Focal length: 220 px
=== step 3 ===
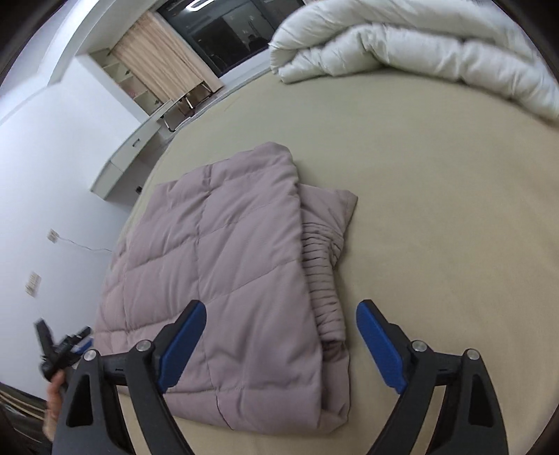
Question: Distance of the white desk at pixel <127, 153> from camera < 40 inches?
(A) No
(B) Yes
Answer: A

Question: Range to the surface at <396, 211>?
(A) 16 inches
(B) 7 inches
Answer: B

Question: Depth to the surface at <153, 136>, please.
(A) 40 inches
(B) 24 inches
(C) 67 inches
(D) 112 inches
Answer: C

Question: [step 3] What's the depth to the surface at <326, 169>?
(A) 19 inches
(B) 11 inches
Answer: B

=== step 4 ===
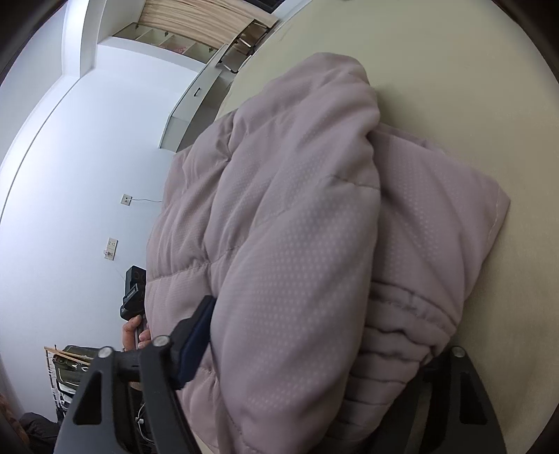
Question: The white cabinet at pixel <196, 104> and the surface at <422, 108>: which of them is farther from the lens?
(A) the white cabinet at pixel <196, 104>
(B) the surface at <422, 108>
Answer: A

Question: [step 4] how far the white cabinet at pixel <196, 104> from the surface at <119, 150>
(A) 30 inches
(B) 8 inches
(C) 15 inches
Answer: A

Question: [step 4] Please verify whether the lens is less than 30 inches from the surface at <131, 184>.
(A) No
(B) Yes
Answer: A

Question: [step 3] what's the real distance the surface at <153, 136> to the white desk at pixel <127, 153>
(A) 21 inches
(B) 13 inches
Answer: A

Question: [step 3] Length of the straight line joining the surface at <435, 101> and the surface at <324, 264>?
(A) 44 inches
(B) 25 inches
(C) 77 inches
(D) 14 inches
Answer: D

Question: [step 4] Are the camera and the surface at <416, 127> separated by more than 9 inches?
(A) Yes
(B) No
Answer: B

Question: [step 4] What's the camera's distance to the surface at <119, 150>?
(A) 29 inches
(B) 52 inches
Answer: B

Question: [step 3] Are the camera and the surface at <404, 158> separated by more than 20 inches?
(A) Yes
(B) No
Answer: B

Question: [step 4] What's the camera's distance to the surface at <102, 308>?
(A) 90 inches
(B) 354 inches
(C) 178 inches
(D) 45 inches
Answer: D

